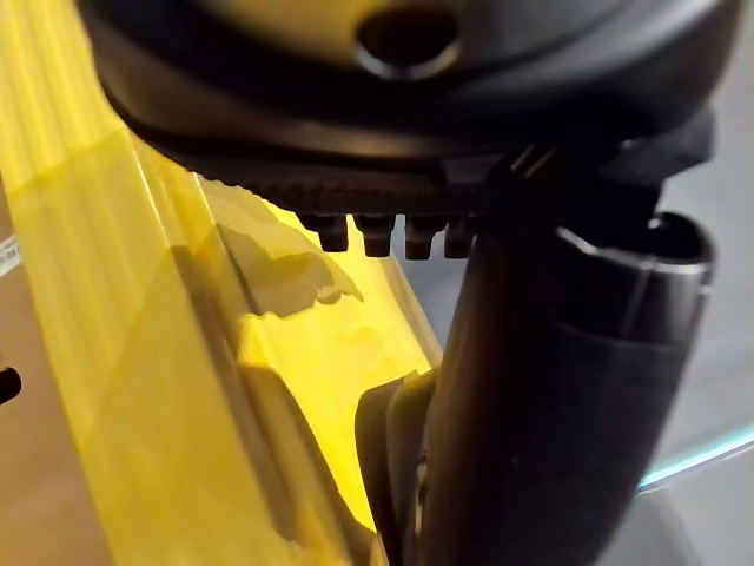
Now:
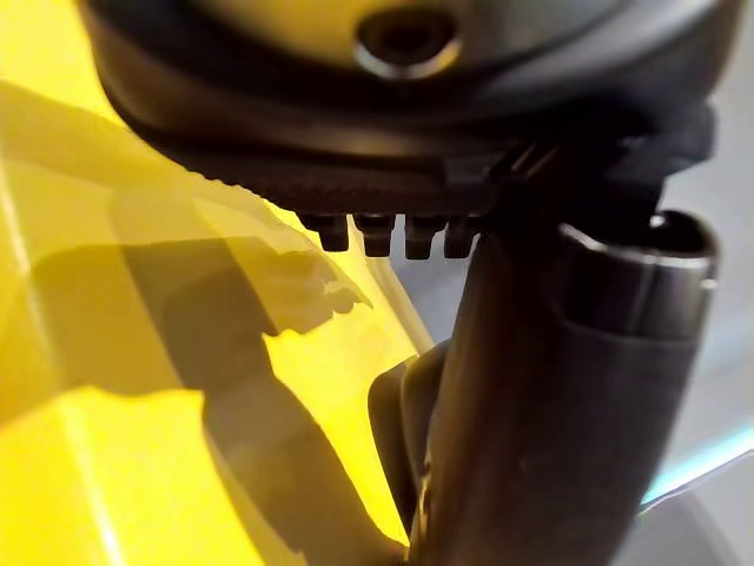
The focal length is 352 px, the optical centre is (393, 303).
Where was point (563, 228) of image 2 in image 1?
on the gripper
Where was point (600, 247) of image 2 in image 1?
on the gripper
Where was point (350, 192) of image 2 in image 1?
on the gripper
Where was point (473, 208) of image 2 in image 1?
on the gripper
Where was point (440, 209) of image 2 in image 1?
on the gripper
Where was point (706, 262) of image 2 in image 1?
on the gripper
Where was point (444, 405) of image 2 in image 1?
on the gripper
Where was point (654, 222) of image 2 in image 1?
on the gripper
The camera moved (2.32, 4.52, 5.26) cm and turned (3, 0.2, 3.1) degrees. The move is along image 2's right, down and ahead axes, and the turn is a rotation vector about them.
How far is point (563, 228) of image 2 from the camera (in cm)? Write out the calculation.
In image 1: it moves with the camera, so can't triangulate
Depth ≈ 4.7 cm
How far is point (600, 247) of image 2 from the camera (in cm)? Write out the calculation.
In image 1: it moves with the camera, so can't triangulate
Depth ≈ 4.4 cm
